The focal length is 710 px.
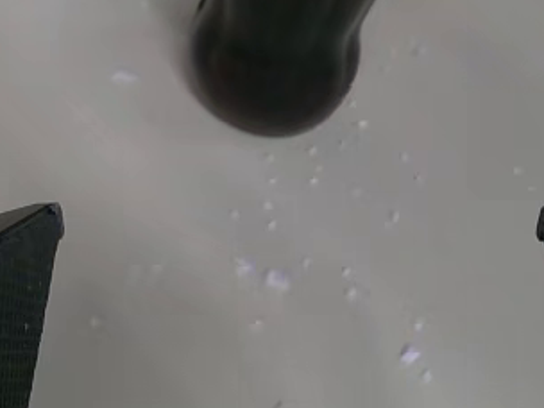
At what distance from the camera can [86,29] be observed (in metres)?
0.249

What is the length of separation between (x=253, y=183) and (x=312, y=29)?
0.053 metres

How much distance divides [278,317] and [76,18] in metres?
0.131

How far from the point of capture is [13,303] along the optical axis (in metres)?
0.084

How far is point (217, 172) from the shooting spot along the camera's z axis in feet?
0.743

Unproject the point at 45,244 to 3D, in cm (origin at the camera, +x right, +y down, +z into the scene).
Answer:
(-3.1, 0.6, 9.7)

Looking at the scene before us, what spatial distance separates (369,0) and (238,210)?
0.074m

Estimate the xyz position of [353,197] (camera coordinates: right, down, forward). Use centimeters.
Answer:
(2.6, -0.2, 23.1)

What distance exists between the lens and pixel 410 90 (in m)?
0.260

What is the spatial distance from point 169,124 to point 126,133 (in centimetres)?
1.5

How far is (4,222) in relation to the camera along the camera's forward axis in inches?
3.56

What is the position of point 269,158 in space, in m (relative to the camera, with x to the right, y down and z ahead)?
(-0.001, -0.015, 0.233)

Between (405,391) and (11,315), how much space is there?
140 mm

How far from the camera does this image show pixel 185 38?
0.255 meters

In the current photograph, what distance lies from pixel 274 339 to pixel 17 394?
0.400 feet

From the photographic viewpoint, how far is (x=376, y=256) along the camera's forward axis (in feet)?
0.723

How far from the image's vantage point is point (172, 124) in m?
0.233

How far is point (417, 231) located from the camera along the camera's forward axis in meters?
0.228
